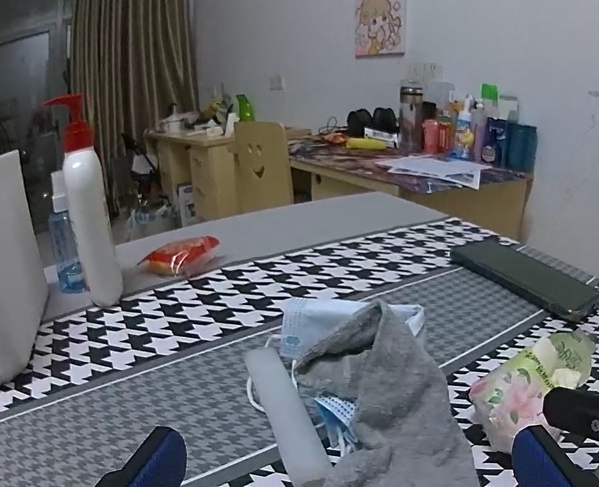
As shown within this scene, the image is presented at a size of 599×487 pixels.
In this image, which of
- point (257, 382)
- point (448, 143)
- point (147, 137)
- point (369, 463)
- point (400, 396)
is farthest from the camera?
point (147, 137)

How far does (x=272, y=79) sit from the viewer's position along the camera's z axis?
229.0 cm

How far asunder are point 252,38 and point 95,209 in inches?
99.15

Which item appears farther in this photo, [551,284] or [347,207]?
[347,207]

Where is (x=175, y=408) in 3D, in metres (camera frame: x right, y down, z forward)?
(-0.079, 0.098, 0.219)

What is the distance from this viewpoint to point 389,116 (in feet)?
4.475

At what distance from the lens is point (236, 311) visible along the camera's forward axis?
326mm

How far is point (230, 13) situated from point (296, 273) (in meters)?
2.970

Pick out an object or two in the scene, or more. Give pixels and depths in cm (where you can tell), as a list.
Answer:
- small clear bottle (63,245)
- red snack packet (181,255): 39.2 cm
- floral tissue pack (524,386): 17.6 cm
- white foam stick (288,418): 19.5 cm
- white pump bottle (88,213): 31.1 cm
- dark phone (527,277): 33.7 cm

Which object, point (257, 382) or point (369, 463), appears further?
point (257, 382)

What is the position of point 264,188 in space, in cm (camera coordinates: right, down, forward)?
(-11.4, -17.7, 126.3)

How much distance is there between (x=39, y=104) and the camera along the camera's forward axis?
9.797 ft

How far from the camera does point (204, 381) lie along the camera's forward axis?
243 millimetres

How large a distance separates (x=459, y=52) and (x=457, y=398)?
1299 millimetres

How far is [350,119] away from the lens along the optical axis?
1.398 meters

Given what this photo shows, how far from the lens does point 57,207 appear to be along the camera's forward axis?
0.354 metres

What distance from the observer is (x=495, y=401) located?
17.2 centimetres

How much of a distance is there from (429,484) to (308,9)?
2.175 meters
